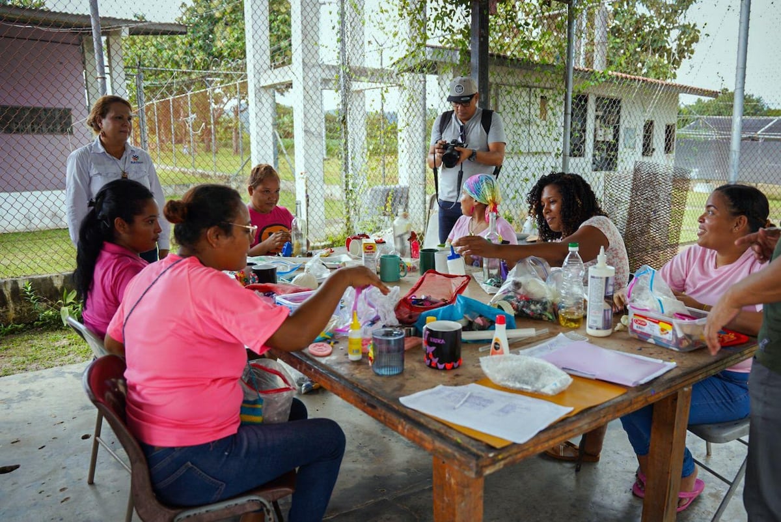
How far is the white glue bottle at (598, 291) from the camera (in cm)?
200.2
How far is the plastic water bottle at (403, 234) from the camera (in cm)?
371.1
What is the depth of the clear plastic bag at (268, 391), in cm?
200.0
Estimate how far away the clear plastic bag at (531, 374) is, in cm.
158.0
